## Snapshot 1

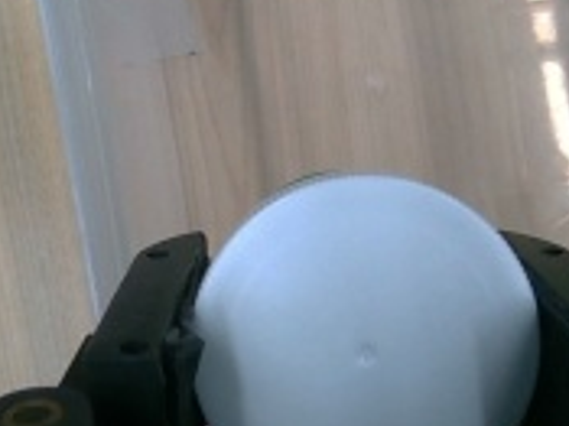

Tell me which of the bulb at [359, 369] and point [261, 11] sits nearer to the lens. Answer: bulb at [359, 369]
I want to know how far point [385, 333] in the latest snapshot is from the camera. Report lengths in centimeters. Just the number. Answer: 8.3
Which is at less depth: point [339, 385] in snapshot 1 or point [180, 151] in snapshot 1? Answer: point [339, 385] in snapshot 1
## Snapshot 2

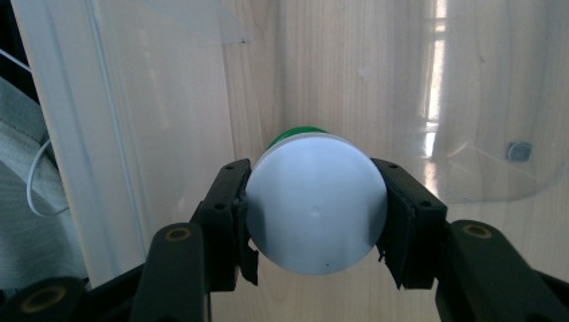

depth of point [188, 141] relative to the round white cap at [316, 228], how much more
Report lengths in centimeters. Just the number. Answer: 7.2
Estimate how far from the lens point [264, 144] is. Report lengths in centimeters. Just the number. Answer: 15.5
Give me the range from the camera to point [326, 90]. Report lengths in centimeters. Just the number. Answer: 14.6
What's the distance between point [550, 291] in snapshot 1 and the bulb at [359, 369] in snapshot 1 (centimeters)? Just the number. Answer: 2.5
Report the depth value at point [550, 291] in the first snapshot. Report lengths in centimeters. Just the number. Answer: 8.4
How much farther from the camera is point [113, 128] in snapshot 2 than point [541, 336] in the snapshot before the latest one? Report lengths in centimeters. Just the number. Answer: 7.2
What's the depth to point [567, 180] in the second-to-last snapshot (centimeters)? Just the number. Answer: 23.6
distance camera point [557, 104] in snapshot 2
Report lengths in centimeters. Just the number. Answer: 14.3
